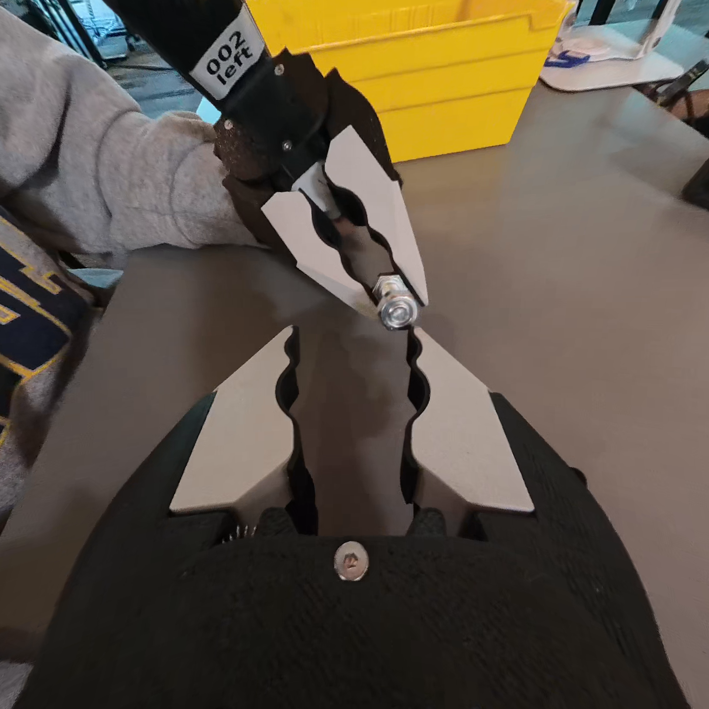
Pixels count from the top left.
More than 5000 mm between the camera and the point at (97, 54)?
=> no
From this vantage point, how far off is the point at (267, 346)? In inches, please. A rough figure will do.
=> 5 in
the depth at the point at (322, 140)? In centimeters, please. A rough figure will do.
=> 17 cm
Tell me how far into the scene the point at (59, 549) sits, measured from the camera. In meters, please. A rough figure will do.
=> 0.15 m
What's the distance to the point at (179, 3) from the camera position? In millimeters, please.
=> 114 mm
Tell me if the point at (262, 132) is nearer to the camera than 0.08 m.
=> no
